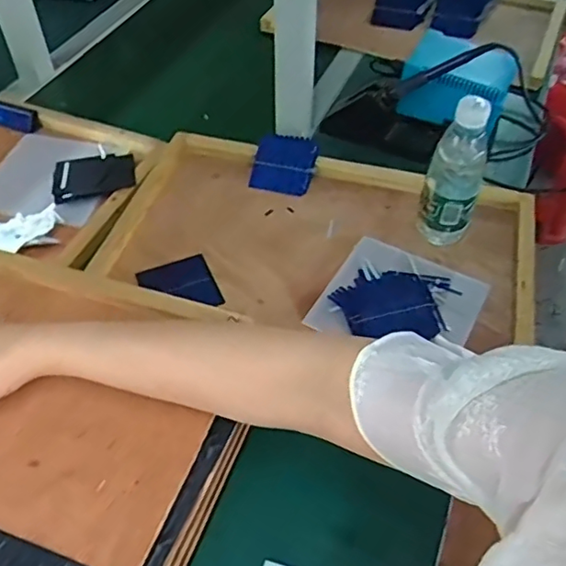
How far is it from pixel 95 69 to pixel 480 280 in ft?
3.34

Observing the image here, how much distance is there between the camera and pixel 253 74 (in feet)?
4.16

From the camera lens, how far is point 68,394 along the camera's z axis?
0.48m

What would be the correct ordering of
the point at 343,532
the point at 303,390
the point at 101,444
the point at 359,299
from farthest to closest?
the point at 359,299 → the point at 343,532 → the point at 101,444 → the point at 303,390

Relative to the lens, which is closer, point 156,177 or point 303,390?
point 303,390

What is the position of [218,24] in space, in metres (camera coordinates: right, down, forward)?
(-0.129, -0.517, 1.208)

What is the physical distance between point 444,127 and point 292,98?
0.21 m

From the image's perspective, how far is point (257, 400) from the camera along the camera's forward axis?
16.41 inches

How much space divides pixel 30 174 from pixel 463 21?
0.71 meters

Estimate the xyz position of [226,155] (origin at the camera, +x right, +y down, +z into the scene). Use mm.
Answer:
(-74, -166, 790)

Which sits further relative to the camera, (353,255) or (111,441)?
(353,255)

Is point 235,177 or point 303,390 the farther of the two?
point 235,177

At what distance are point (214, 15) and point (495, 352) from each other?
106.1 centimetres

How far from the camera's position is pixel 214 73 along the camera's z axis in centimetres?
130.2

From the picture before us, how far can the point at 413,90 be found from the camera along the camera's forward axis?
79.7cm

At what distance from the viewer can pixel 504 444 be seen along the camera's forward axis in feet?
0.99

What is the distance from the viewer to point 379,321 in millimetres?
627

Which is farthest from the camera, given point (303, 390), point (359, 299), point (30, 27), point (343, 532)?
point (30, 27)

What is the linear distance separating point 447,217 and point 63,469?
462 millimetres

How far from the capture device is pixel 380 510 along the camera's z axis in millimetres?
511

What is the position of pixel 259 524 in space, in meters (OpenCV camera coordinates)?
(-0.019, 0.200, 0.500)

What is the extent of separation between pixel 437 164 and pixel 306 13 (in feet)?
0.77

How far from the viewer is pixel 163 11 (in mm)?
1219
